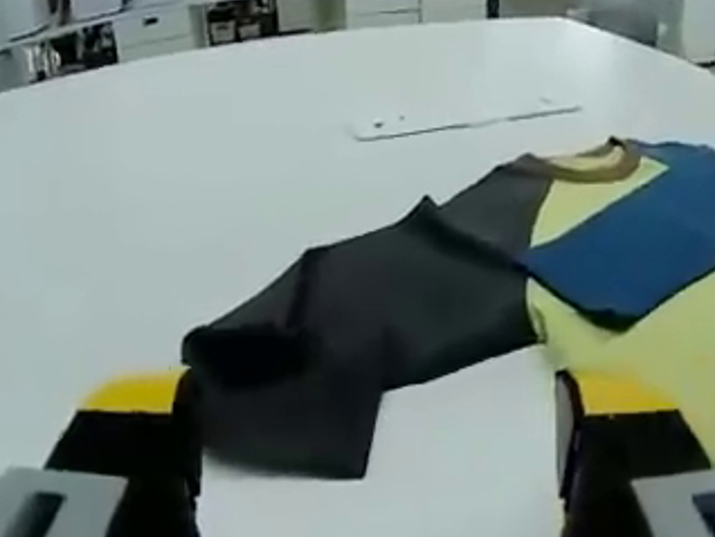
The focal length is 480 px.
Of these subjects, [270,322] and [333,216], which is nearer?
[270,322]

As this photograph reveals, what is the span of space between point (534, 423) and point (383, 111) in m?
0.423

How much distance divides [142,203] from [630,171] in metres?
0.453

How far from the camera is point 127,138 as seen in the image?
1.740 feet

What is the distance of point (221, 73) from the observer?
729mm

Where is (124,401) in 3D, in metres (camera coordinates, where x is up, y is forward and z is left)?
(-0.032, 0.095, 0.051)

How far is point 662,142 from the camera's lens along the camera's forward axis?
442 mm

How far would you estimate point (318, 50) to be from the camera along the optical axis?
0.818 meters

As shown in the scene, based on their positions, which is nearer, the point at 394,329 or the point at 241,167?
the point at 394,329

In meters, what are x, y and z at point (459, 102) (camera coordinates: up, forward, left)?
(0.203, 0.552, -0.127)

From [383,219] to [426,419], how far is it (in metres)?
0.179

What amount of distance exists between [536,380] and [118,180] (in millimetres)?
419

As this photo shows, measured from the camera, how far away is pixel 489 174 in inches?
15.87

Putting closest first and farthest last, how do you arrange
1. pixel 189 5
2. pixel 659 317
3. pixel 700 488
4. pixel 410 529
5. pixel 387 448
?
pixel 700 488 → pixel 410 529 → pixel 387 448 → pixel 659 317 → pixel 189 5

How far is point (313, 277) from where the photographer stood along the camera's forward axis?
0.305 meters

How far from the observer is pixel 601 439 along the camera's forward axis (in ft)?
0.229

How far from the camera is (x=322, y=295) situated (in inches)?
11.45
